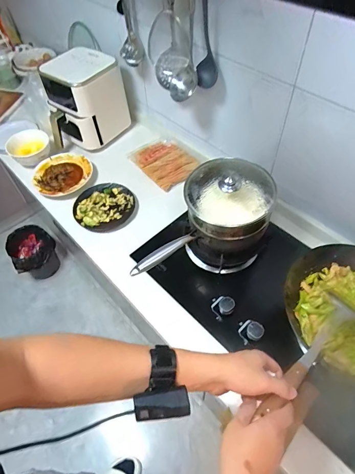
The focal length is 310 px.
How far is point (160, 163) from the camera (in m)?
1.246
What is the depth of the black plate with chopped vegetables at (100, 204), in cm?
112.4
